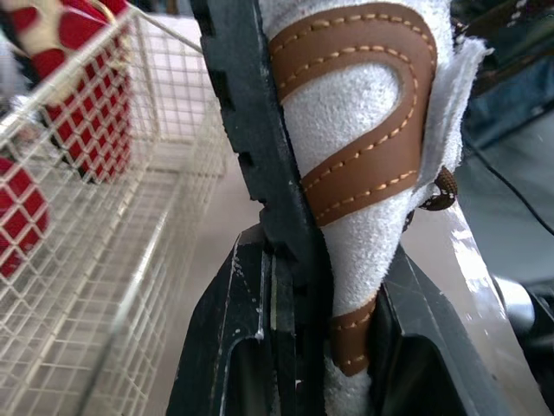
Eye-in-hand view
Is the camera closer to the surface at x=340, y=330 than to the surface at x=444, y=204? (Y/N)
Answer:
Y
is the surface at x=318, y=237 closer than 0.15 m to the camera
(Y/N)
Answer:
Y
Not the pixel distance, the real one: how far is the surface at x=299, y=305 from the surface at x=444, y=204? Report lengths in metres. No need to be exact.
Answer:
~0.05 m
